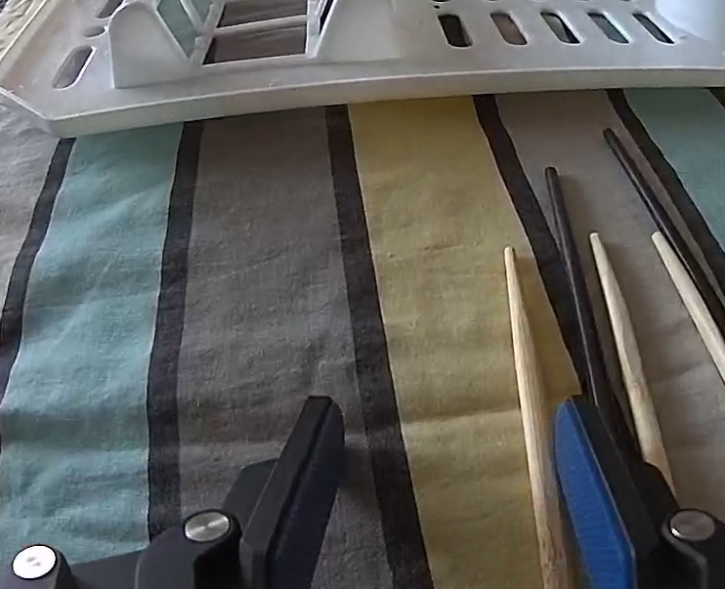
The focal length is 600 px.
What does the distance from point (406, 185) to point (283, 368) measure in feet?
0.23

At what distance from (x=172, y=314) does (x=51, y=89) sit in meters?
0.12

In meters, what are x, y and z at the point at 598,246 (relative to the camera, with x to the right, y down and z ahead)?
(0.066, -0.013, 0.159)

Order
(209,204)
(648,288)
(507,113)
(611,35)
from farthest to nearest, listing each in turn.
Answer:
(611,35)
(507,113)
(209,204)
(648,288)

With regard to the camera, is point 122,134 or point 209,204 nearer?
point 209,204

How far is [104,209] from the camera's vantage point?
179 mm

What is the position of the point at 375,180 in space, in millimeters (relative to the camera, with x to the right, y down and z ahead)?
(4, -35, 180)

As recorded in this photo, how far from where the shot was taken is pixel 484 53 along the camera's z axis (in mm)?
210

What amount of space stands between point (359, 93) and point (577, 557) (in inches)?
5.90

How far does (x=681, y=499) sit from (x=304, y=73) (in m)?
0.18

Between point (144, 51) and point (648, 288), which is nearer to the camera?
point (648, 288)

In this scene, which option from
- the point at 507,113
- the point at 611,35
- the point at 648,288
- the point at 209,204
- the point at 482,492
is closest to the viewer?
the point at 482,492

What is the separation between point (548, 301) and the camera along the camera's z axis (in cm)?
15.1

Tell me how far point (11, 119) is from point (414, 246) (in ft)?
0.60

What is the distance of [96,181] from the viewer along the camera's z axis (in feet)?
0.62

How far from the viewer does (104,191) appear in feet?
0.61

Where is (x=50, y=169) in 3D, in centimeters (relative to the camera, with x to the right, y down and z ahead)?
(-11.5, -4.3, 19.4)

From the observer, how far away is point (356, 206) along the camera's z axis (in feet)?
0.57

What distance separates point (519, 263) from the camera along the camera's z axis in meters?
0.16

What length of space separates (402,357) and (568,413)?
0.156 ft

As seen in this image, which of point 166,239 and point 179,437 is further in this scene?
point 166,239

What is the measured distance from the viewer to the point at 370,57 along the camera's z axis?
8.10 inches

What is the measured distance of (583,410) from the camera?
10.4 centimetres
